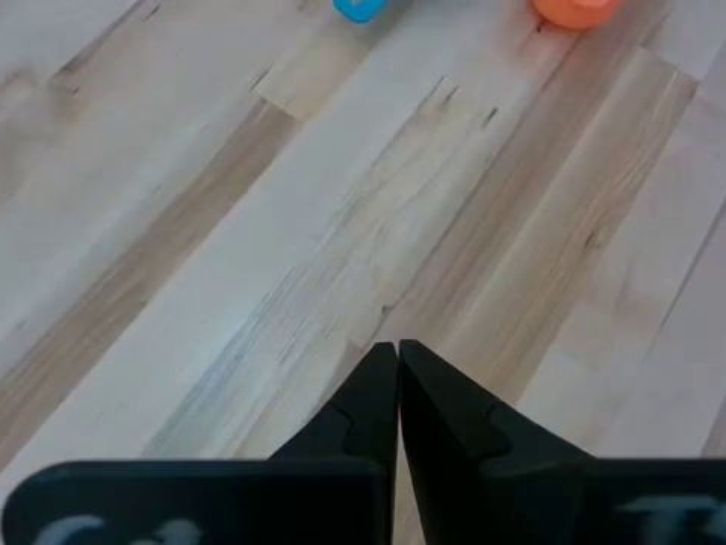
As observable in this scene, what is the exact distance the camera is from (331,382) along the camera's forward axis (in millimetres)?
235

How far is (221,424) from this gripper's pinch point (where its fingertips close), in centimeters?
14.5

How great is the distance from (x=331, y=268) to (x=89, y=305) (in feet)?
0.394

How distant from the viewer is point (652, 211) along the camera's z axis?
27.8cm

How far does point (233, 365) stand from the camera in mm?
233

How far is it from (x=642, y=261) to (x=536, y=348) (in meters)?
0.081

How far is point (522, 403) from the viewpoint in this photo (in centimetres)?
24.0

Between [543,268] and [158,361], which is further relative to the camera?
[543,268]

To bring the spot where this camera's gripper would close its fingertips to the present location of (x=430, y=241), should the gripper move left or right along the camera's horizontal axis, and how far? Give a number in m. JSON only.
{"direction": "right", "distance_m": 0.028}

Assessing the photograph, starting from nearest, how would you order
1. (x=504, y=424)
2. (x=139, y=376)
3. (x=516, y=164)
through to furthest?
(x=504, y=424)
(x=139, y=376)
(x=516, y=164)

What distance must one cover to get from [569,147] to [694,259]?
0.300 ft

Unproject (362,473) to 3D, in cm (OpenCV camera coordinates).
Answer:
(0.0, 1.4, 3.5)

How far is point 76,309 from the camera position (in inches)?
9.18

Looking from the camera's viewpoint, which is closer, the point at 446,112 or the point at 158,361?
the point at 158,361

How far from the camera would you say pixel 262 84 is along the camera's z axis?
0.280 metres

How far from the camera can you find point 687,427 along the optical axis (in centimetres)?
24.4

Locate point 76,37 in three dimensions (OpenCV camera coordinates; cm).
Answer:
(-16.6, -13.7, 27.8)

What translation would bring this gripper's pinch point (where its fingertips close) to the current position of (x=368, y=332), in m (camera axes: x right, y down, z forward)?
(-0.005, 0.009, 0.134)

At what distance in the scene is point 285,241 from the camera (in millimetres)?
253

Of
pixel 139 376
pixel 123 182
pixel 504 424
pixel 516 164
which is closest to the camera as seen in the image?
pixel 504 424

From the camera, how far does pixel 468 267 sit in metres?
0.259

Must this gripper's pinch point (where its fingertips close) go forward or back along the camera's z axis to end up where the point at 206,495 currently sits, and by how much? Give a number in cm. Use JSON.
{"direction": "back", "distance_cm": 7.5}

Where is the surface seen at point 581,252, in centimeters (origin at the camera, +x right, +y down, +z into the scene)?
(11.8, -1.1, 26.7)

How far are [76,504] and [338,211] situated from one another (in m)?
0.232

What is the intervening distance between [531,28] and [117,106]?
0.253m

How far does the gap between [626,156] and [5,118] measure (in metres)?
0.349

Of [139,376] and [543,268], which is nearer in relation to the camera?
[139,376]
